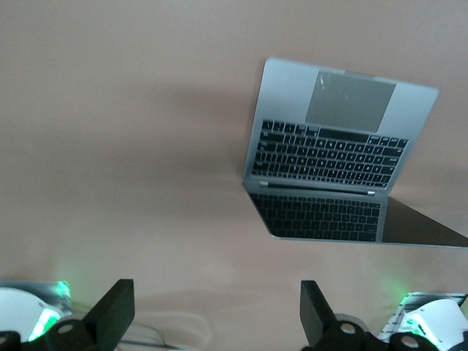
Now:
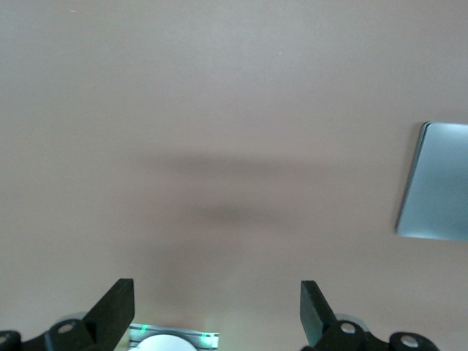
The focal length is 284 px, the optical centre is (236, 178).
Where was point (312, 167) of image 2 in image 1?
[143, 106]
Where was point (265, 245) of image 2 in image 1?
[102, 193]
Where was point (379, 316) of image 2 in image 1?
[234, 260]
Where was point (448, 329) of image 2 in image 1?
[297, 267]
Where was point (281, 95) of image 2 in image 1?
[89, 10]
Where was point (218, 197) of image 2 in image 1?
[33, 138]
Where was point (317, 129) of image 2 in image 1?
[143, 59]
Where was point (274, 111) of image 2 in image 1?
[84, 32]
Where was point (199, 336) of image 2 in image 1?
[49, 287]
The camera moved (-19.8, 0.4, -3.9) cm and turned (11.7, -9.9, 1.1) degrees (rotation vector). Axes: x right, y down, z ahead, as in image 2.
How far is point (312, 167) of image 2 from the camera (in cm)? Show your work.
In image 1: (143, 106)
Lens distortion: small
Without the rotation = (143, 106) rotated by (-11.7, 9.9, -1.1) degrees = (196, 168)
Shift in x = 196 - 312 = -116 px
Pixels from centre = 196 - 236 = -40 px
Depth = (focal length · move right - pixels from centre · move ahead) / shift = (284 · (-19.8) - (-40) · (-3.9)) / (-116) = (-5623.2 - 156) / (-116) = -5779.2 / (-116) = 49.8 cm
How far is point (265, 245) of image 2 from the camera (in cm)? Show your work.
In image 1: (102, 193)
Lens distortion: small
Without the rotation = (102, 193) rotated by (-11.7, 9.9, -1.1) degrees = (156, 252)
Shift in x = 156 - 265 = -109 px
Pixels from centre = 156 - 236 = -80 px
Depth = (focal length · move right - pixels from centre · move ahead) / shift = (284 · (-19.8) - (-80) · (-3.9)) / (-109) = (-5623.2 - 312) / (-109) = -5935.2 / (-109) = 54.5 cm
